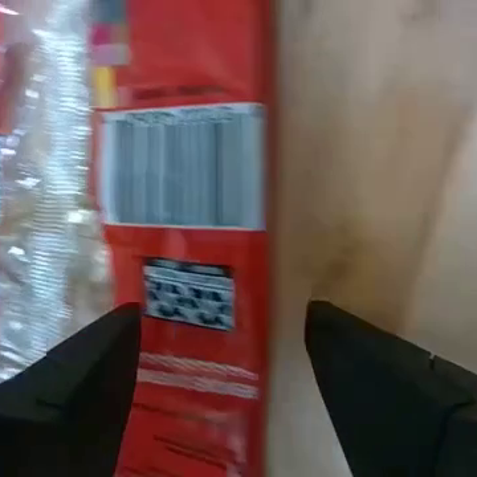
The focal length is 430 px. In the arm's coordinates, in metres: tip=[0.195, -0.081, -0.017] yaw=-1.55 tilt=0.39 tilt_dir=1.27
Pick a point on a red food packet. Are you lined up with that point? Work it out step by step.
Red food packet: pixel (182, 52)
Going straight down, the gripper lands at: (227, 317)
Gap right in the picture ≈ -0.010 m
Gap up in the picture ≈ 0.063 m
Picture right, in the arm's axes = (cos(yaw), sin(yaw)) = (cos(-1.55), sin(-1.55)) = (0.021, -1.000)
Picture up, in the arm's axes = (-sin(yaw), cos(yaw)) = (1.000, 0.021)
Move = gap right * picture right + gap up * picture up = -0.010 * (0.021, -1.000) + 0.063 * (1.000, 0.021) = (0.063, 0.011) m
Target = tip + move = (0.195, -0.081) + (0.063, 0.011) = (0.258, -0.070) m
Length of the move = sqrt(0.063^2 + 0.011^2) = 0.064 m
Lined up (within 0.02 m)? 0.064 >= 0.02, so no
